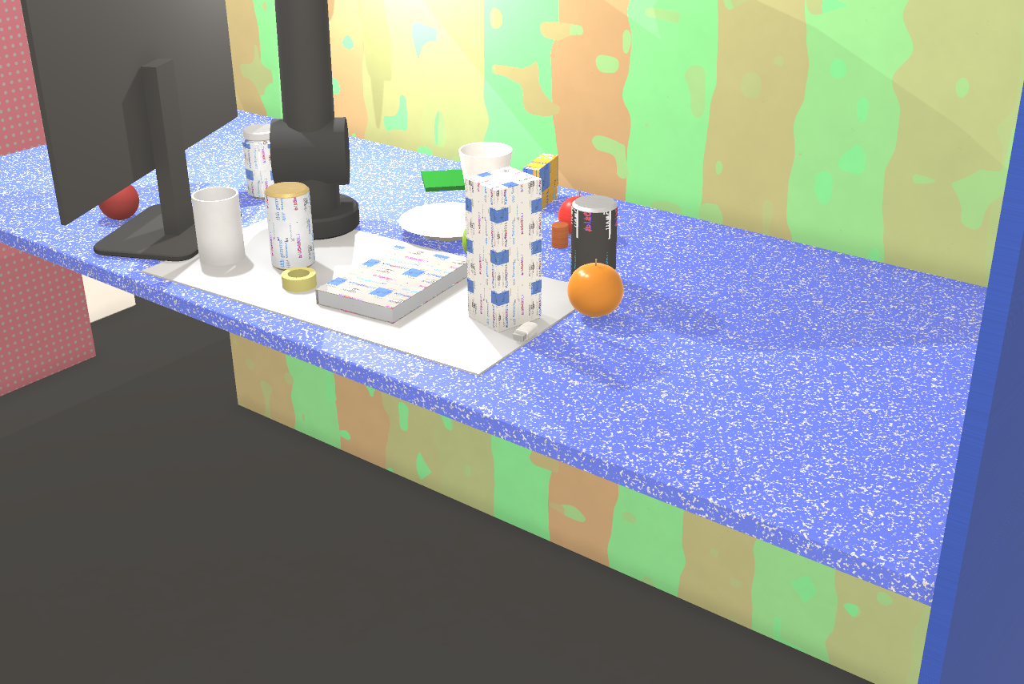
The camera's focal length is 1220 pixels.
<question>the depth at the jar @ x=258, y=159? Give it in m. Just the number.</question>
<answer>2.11</answer>
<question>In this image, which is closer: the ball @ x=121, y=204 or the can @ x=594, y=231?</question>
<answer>can</answer>
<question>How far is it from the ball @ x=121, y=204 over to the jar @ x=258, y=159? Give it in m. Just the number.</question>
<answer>0.24</answer>
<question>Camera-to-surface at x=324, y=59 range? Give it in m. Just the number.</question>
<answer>1.91</answer>
